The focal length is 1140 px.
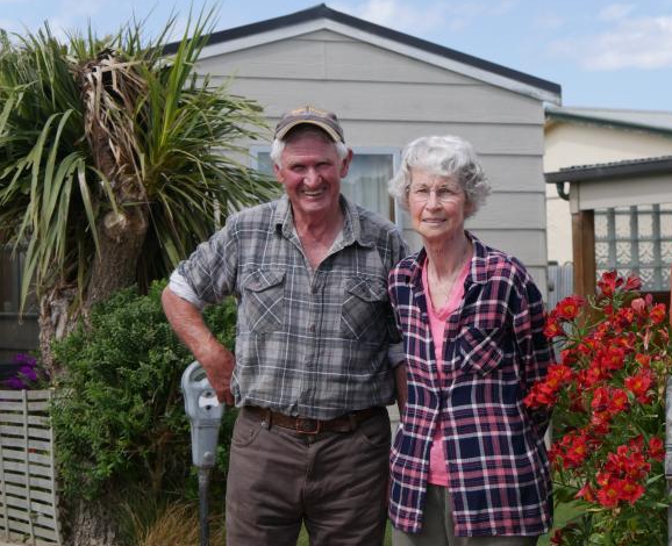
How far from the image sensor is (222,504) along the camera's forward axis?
5.72 meters

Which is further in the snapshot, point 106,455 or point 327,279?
point 106,455

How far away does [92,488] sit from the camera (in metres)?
5.72

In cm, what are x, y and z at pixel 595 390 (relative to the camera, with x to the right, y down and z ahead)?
(64, 29, 282)

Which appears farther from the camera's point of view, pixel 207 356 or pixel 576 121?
pixel 576 121

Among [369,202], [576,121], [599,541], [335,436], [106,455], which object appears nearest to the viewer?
[599,541]

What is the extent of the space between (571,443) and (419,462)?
404 millimetres

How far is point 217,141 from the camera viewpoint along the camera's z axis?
623 centimetres

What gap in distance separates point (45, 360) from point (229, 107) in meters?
1.75

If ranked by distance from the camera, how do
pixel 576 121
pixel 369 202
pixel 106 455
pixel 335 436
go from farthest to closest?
pixel 576 121
pixel 369 202
pixel 106 455
pixel 335 436

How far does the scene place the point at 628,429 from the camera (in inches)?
110

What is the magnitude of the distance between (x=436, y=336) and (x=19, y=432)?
12.9 feet

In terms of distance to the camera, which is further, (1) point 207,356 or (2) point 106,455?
(2) point 106,455

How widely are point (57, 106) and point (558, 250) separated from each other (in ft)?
55.3

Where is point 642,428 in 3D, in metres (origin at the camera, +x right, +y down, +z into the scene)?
(0.75, 0.38, 2.79)

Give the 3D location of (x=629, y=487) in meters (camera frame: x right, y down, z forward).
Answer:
(0.68, 0.50, 2.64)

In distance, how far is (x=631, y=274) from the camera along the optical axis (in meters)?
3.26

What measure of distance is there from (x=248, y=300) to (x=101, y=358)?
7.50 ft

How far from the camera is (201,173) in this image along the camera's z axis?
581 centimetres

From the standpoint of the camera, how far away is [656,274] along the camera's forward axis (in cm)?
1022

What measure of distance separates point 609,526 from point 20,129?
14.2 ft

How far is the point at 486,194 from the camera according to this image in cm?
320

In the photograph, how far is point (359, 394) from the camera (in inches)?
133
